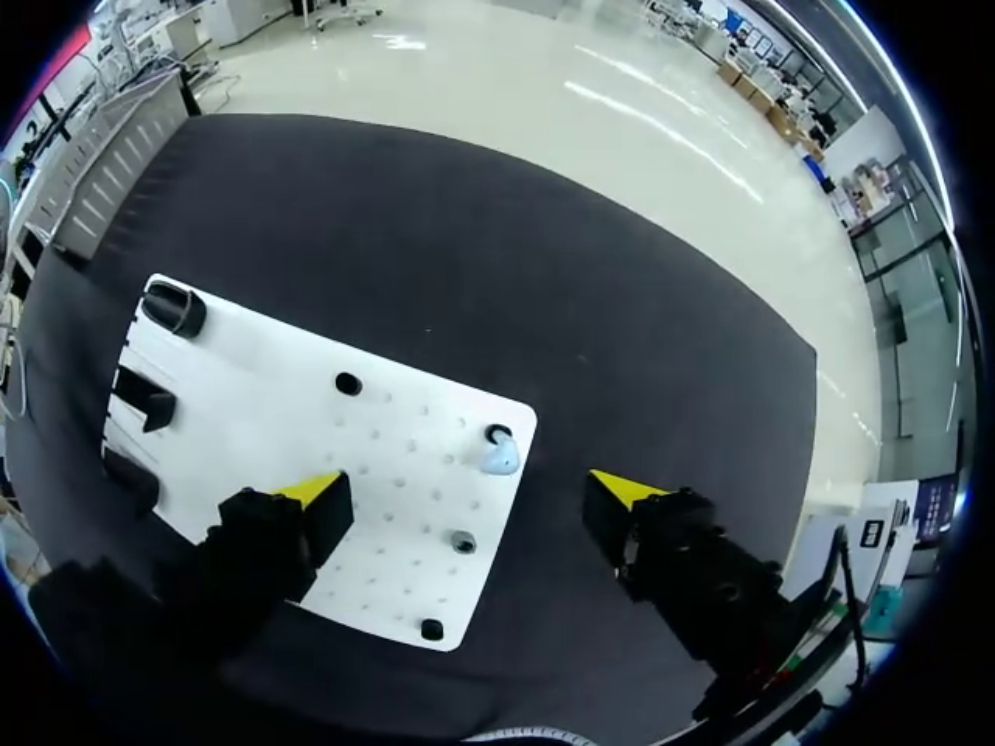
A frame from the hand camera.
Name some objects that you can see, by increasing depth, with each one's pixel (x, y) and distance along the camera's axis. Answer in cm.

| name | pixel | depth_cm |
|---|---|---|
| black round knob | [431, 628] | 13.5 |
| light blue plastic object | [504, 459] | 13.7 |
| white perforated board | [265, 404] | 15.3 |
| black round knob | [345, 383] | 15.5 |

